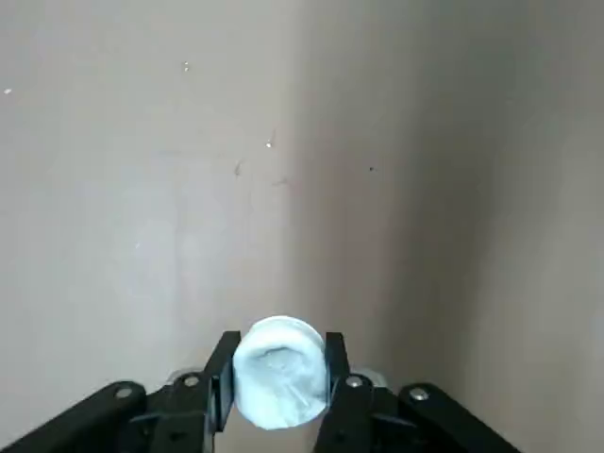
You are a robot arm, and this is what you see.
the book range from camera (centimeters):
book not found
modeling clay sample (x, y):
x=278, y=372
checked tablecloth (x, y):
checked tablecloth not visible
